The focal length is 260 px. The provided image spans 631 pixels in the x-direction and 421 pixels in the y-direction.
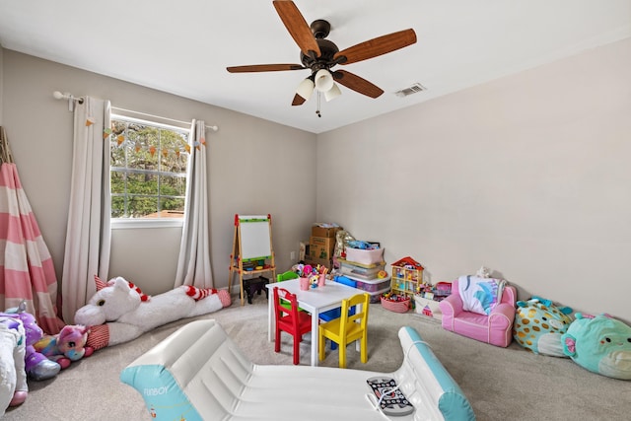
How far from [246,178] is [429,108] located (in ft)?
8.94

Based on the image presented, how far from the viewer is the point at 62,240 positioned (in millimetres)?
2668

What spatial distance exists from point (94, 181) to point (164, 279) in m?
1.35

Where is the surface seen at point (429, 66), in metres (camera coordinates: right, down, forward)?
(1.14, -1.44, 2.65)

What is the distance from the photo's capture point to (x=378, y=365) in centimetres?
214

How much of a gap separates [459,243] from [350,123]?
247 cm

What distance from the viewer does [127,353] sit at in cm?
228

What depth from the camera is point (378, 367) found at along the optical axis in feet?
6.95

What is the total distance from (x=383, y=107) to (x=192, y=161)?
8.82 ft

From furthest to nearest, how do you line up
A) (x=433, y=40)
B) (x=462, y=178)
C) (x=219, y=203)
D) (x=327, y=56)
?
1. (x=219, y=203)
2. (x=462, y=178)
3. (x=433, y=40)
4. (x=327, y=56)

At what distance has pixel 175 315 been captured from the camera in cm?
287

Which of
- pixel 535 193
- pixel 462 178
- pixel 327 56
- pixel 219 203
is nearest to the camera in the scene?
pixel 327 56

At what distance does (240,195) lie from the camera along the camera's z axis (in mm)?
3973

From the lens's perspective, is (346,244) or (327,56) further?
(346,244)

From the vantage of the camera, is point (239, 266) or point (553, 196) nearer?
point (553, 196)

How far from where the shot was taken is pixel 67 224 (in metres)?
2.66

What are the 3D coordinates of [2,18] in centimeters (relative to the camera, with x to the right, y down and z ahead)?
(-242, -149, 205)

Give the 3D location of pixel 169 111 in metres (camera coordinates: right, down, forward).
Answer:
(-1.84, -1.24, 3.32)

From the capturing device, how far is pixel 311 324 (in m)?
2.21

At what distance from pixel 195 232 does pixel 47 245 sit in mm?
1357

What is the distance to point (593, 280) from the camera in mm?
2365

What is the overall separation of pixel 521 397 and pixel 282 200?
3630 millimetres

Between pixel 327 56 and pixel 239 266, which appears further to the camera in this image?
pixel 239 266
